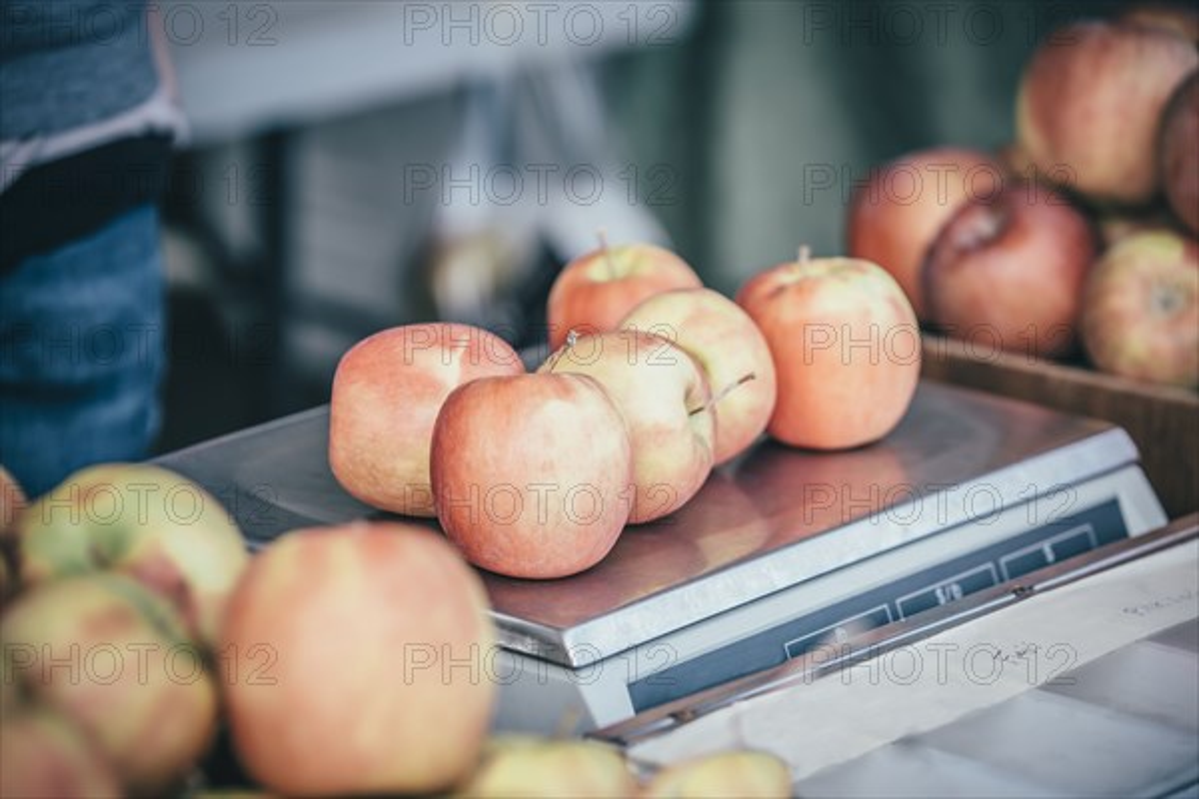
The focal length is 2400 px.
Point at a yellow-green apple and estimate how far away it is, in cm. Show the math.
Location: (138, 538)
Edge pixels: (28, 508), (244, 566)
Size in pixels = √((244 − 28)² + (566 − 508)²) = 224 px
Real size ≈ 6.5 cm
Distance = focal length × real size / size in pixels = 2400 × 6.5 / 224 = 69.6 cm
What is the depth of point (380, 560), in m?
0.670
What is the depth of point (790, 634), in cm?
90.3
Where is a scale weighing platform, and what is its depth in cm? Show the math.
Location: (750, 550)
Edge pixels: (158, 462), (1158, 510)
Size in pixels = √((1158 − 158)² + (510 − 462)²) = 1001 px
Real size ≈ 39.7 cm
Distance = focal length × real size / size in pixels = 2400 × 39.7 / 1001 = 95.2 cm
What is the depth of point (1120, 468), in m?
1.033
